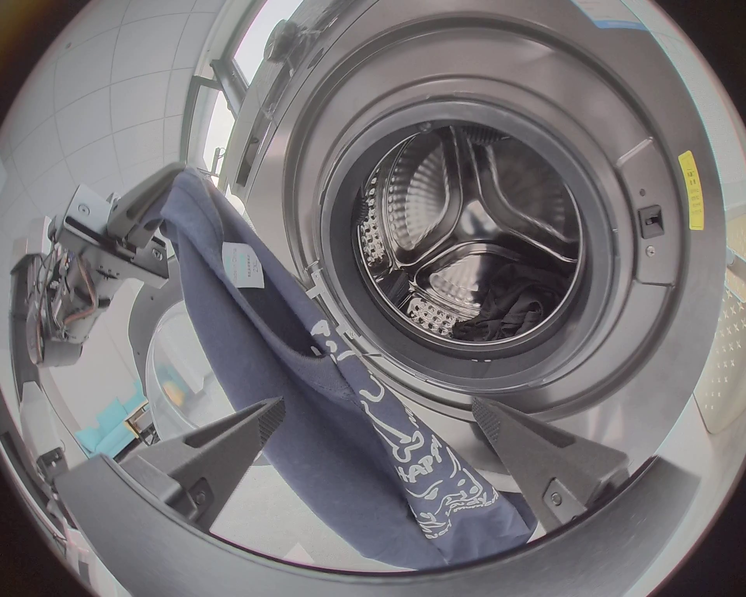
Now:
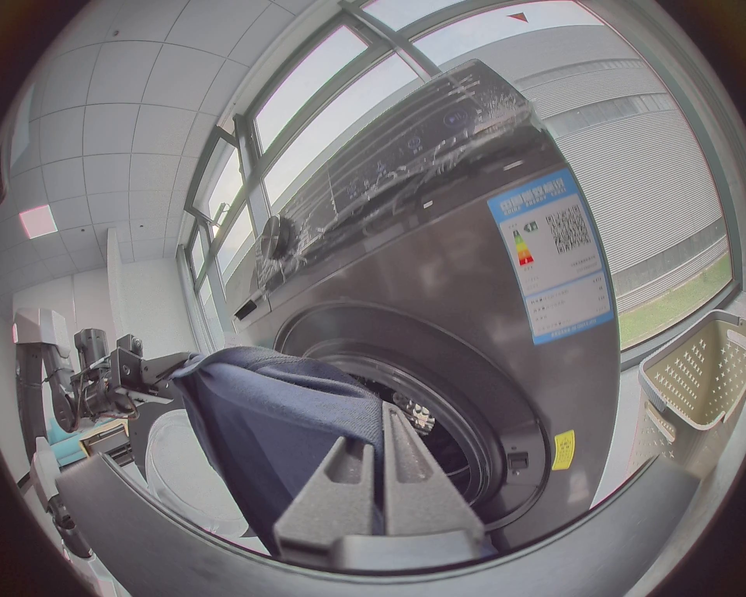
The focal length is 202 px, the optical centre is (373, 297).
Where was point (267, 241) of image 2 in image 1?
[270, 44]
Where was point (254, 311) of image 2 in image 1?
[257, 154]
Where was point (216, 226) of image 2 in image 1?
[215, 175]
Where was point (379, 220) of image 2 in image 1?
out of view
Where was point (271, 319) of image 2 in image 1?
[279, 139]
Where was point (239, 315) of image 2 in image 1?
[241, 179]
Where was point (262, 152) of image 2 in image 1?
[249, 83]
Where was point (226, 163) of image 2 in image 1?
[213, 108]
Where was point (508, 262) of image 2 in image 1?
out of view
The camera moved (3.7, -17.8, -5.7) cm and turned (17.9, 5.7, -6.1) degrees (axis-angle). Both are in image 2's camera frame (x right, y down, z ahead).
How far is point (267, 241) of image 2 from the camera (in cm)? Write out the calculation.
Same point in image 1: (270, 44)
Lens distortion: too large to triangulate
Estimated depth ≈ 24.5 cm
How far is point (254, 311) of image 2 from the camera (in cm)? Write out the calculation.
Same point in image 1: (257, 154)
Lens distortion: too large to triangulate
Estimated depth ≈ 33.0 cm
